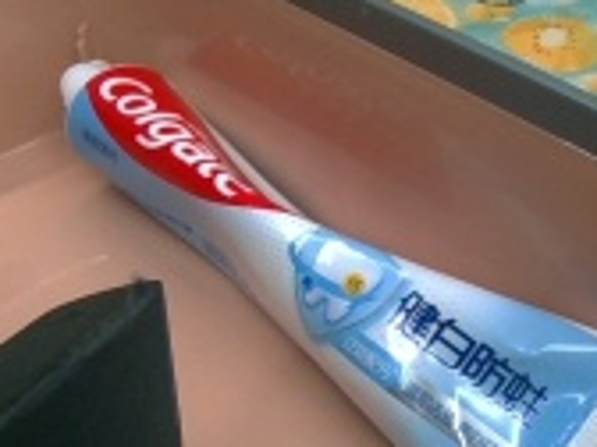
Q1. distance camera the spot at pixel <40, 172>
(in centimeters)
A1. 29.1

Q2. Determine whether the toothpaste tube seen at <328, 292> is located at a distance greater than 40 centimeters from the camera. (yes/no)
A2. No

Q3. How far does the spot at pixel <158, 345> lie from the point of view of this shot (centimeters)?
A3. 8.4

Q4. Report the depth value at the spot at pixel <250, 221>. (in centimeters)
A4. 20.7

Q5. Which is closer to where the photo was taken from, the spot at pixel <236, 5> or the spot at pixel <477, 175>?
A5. spot at pixel <477, 175>

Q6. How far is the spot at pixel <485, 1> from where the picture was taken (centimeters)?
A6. 37.6

